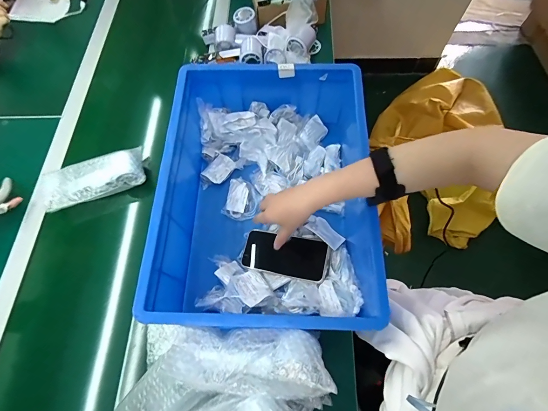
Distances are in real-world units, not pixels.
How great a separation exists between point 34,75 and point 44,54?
0.073 meters

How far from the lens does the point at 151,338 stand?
1.614ft

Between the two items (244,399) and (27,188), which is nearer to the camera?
(244,399)

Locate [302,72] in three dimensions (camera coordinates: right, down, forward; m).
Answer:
(0.054, -0.256, 0.575)

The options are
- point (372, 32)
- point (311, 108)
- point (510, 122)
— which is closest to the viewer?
point (311, 108)

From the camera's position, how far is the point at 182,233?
1.786 feet

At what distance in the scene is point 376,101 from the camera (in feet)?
5.621

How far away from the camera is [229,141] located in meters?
0.656

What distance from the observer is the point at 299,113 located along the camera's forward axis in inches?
26.50

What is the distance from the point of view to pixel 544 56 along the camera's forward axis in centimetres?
161.9

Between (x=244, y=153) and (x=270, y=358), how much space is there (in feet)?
1.398

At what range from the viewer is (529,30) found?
5.346 ft

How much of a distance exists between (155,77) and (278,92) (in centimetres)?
82.5

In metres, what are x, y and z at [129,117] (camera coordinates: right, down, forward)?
(-0.534, -0.324, 1.100)

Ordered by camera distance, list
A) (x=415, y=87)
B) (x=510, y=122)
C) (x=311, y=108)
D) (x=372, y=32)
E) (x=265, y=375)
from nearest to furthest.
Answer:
(x=265, y=375)
(x=311, y=108)
(x=372, y=32)
(x=415, y=87)
(x=510, y=122)

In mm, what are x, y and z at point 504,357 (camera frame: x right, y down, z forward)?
(173, 114, 224)

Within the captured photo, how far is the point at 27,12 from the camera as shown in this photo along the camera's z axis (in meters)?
0.917

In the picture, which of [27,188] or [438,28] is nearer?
[27,188]

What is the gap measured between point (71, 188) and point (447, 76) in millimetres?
1831

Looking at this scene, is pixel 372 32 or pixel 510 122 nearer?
pixel 372 32

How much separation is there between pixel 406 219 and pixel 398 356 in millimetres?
653

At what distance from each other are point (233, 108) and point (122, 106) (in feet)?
2.104

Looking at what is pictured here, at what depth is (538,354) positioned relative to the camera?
0.203 metres
